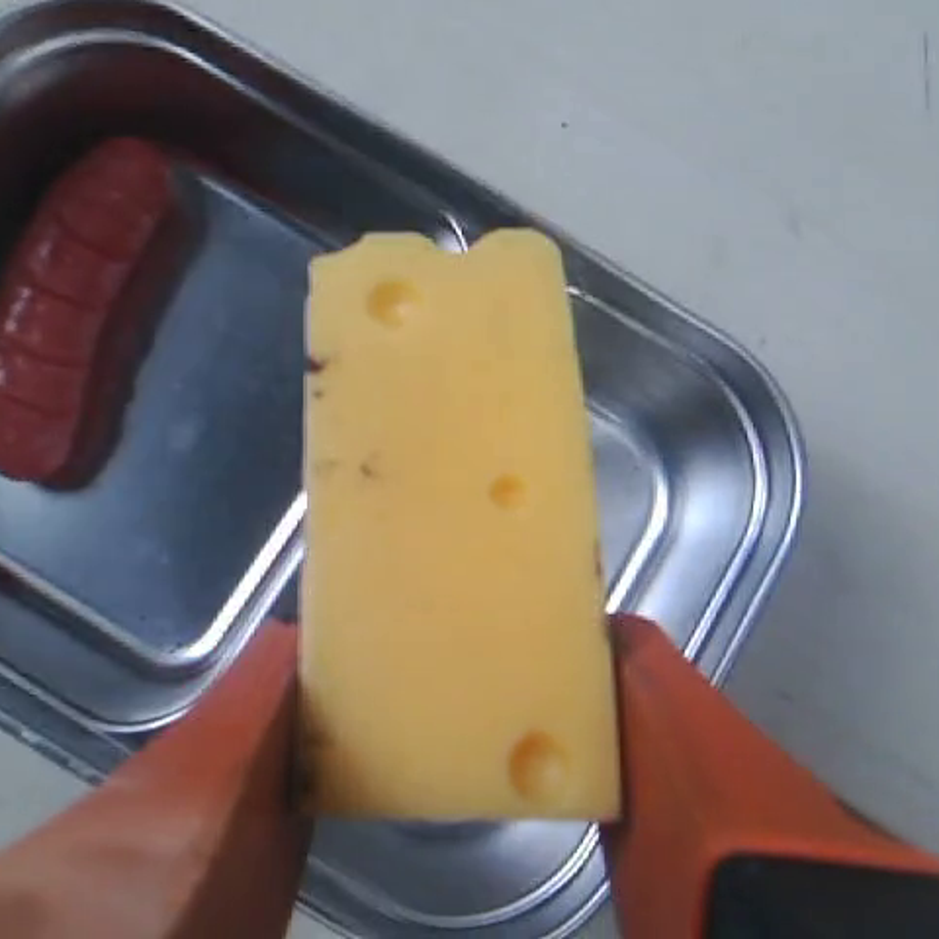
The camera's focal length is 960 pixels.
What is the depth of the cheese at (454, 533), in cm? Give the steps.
Real size: about 6.1 cm
Edges: (448, 254), (461, 817)
Size in the image = sqrt((461 - 448)^2 + (817 - 254)^2) = 563 px
Depth = focal length * real size / size in the image = 960 * 6.1 / 563 = 10.4 cm
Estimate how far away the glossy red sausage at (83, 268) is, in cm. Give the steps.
Real size: about 9.2 cm
Edges: (23, 480), (120, 140)
Size in the image = sqrt((120 - 23)^2 + (480 - 140)^2) = 354 px
Depth = focal length * real size / size in the image = 960 * 9.2 / 354 = 24.9 cm
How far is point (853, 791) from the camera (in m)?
0.265
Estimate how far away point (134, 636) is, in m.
0.254
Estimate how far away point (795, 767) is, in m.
0.084
